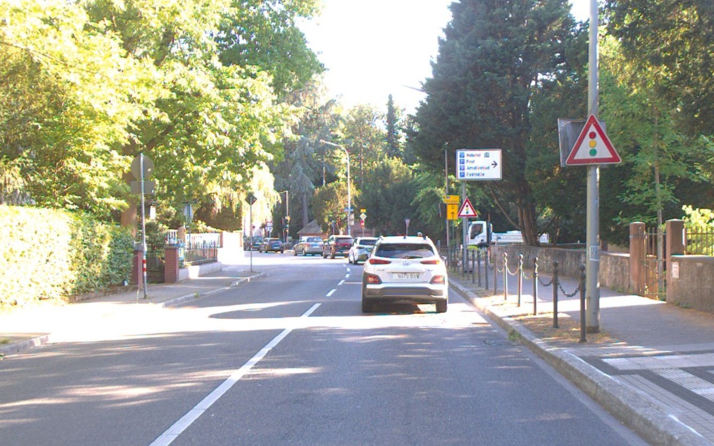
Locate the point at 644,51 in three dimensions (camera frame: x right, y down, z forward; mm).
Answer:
(5569, -3175, 16533)

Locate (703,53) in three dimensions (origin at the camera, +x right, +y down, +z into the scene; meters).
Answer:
(6.22, -2.91, 15.26)

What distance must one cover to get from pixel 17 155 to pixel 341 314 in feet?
32.8

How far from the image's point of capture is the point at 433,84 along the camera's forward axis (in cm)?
4177

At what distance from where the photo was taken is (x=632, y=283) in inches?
781

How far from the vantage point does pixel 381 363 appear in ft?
34.5

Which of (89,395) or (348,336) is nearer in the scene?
(89,395)

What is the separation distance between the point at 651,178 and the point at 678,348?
21.6 m

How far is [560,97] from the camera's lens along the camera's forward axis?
3695 cm

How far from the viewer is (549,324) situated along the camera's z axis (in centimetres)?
1400

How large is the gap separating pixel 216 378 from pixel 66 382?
160cm

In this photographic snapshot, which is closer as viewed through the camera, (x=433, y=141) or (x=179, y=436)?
(x=179, y=436)

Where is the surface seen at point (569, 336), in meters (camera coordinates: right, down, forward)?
(3.11, 1.59, 12.49)

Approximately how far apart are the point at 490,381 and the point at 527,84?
33826 mm

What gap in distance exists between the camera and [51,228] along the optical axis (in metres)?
19.1

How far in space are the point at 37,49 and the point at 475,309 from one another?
14.5m

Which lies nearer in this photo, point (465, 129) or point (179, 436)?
point (179, 436)

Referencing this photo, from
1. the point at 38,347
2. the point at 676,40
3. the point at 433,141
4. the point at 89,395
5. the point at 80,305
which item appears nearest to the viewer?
the point at 89,395

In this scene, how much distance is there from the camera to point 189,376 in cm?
956

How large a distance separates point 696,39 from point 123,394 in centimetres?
1186

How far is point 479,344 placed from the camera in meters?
12.6

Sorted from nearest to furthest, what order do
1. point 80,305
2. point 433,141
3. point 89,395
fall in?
point 89,395 < point 80,305 < point 433,141

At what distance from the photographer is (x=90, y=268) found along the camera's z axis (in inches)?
851
